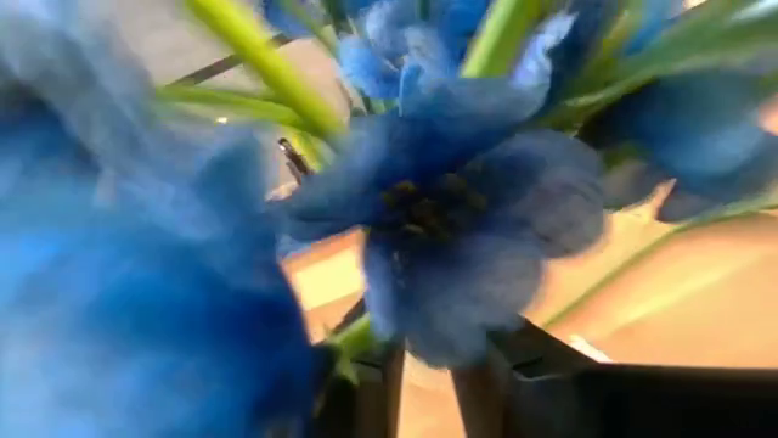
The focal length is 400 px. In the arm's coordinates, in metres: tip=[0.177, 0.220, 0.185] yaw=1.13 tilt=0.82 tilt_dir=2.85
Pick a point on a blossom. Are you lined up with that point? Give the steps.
Blossom: pixel (474, 195)
Where the gripper would land if lowered vertically: (428, 291)
Offset right in the image ≈ 0.014 m
Offset up in the image ≈ 0.011 m
Image right, in the arm's axes = (cos(yaw), sin(yaw)) = (cos(1.13), sin(1.13)) = (0.427, 0.904)
Image up, in the arm's axes = (-sin(yaw), cos(yaw)) = (-0.904, 0.427)
Move = offset right × image right + offset up × image up = 0.014 × (0.427, 0.904) + 0.011 × (-0.904, 0.427) = (-0.004, 0.017) m
New position = tip + move = (0.177, 0.220) + (-0.004, 0.017) = (0.173, 0.237) m
Distance to move = √((-0.004)² + 0.017²) = 0.017 m
Lined up (within 0.02 m)? 0.017 < 0.02, so yes
